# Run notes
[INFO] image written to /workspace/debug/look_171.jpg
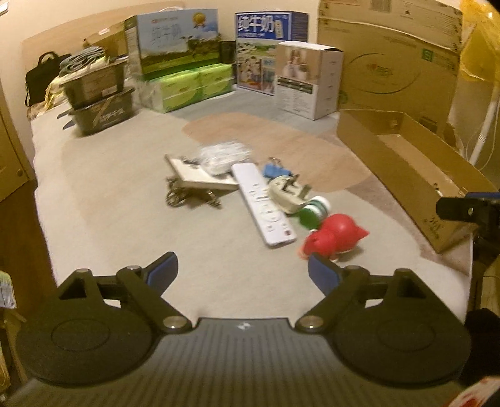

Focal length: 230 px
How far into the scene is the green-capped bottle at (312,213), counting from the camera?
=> Roughly 10.5 in from the viewpoint.
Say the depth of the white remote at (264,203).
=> Close to 11.6 in.
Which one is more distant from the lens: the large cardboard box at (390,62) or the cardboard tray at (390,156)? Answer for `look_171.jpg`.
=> The large cardboard box, it's more distant.
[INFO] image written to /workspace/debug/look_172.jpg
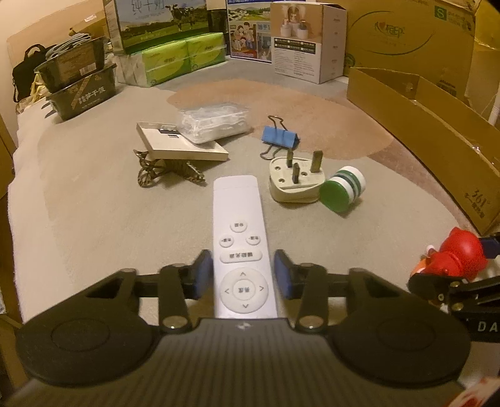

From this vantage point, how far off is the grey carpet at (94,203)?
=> 8.7 in.
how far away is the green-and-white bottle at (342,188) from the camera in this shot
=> Somewhere near 7.0 in.
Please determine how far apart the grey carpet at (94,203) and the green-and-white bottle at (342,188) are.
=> approx 9.9 in
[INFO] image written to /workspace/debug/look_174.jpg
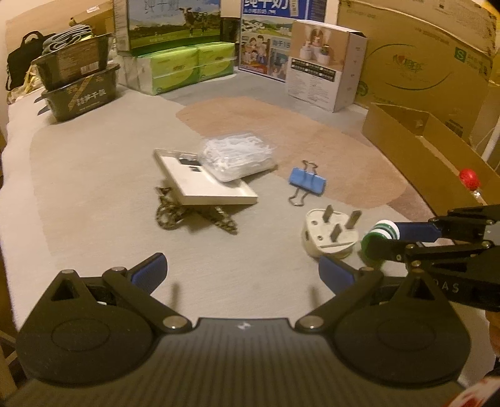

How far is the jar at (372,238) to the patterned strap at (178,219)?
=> Around 7.1 in.
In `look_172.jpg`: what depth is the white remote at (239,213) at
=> It's about 6.7 in away.
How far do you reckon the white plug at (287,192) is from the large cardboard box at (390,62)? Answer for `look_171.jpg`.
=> About 18.2 in, straight-line.
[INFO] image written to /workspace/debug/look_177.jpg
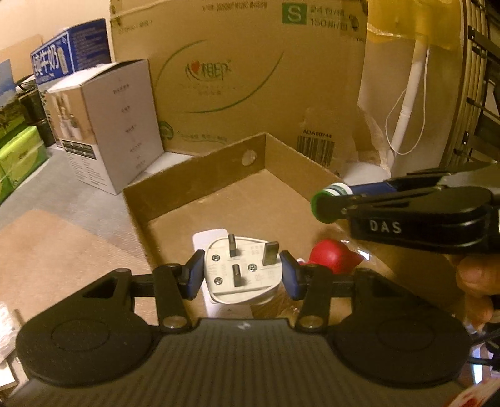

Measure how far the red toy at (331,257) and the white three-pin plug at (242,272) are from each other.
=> Somewhere around 4.1 in.
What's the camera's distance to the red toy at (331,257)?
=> 7.8 in or so.
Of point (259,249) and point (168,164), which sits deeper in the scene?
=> Point (168,164) is further.
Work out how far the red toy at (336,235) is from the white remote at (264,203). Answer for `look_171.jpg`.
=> My estimate is 4.0 in.
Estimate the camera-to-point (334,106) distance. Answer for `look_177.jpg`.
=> Its depth is about 10.6 in.
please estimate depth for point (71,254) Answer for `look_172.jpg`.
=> The camera is 6.8 in from point (71,254).
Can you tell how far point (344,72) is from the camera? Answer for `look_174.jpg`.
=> I'd say 15.2 in.
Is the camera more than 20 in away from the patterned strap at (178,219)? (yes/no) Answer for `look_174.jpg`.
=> No
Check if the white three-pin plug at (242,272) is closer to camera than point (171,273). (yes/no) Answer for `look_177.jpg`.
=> No
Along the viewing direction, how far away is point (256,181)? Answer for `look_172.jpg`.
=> 7.8 in from the camera.
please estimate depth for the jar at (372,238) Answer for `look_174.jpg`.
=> Estimated at 7.0 in.
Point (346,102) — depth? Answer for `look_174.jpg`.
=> It's 18.6 in away.
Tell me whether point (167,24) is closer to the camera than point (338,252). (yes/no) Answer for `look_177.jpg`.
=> No
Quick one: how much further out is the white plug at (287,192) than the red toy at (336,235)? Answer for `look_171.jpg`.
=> By about 2.4 in.
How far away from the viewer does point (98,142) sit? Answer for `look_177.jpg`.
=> Roughly 10.5 in.
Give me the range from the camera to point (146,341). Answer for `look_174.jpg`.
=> 1.9 in from the camera.
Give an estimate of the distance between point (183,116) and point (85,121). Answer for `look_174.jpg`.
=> The distance is about 8.7 in.
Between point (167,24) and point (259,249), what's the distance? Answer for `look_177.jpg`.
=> About 12.8 in, straight-line.
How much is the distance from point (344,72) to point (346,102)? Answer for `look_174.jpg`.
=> I get 4.0 in.
